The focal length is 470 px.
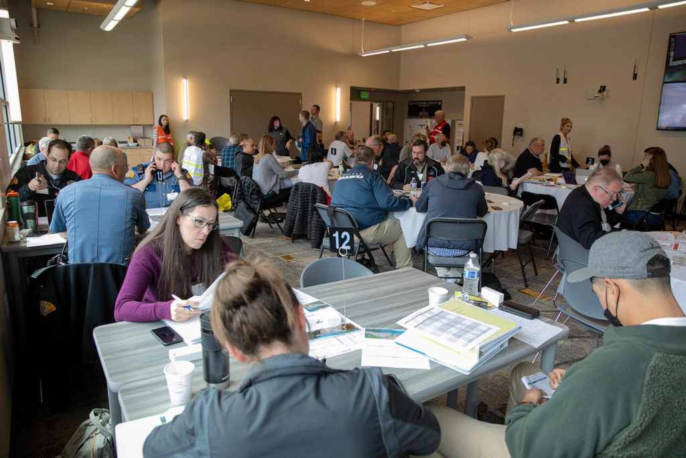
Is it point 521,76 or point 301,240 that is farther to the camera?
point 521,76

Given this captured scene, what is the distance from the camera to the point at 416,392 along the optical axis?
1511mm

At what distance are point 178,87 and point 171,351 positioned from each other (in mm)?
9604

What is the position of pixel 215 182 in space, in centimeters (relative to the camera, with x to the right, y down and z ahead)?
(-199, -72, 724)

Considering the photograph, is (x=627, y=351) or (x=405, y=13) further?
(x=405, y=13)

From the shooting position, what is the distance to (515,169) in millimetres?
7512

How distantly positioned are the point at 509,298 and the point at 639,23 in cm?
729

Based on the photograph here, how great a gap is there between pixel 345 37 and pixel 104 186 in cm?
1066

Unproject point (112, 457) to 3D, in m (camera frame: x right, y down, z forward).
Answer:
(-0.84, 0.83, 1.70)

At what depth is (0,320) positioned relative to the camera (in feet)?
8.57

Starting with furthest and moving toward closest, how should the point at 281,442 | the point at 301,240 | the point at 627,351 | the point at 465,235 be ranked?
1. the point at 301,240
2. the point at 465,235
3. the point at 627,351
4. the point at 281,442

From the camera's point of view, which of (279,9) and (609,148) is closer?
(609,148)

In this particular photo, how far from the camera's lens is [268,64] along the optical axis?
442 inches

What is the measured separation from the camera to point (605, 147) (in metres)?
8.32

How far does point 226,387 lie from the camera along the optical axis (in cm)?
151

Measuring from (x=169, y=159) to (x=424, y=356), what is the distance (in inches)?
141

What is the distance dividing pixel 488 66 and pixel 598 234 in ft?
29.0

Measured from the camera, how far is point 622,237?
1478mm

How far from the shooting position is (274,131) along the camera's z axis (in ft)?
33.6

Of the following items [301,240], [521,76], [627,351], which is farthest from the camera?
[521,76]

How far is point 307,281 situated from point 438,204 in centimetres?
200

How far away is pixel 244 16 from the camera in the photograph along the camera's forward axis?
10.7m

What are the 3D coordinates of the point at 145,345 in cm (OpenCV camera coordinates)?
(-76, 44, 178)
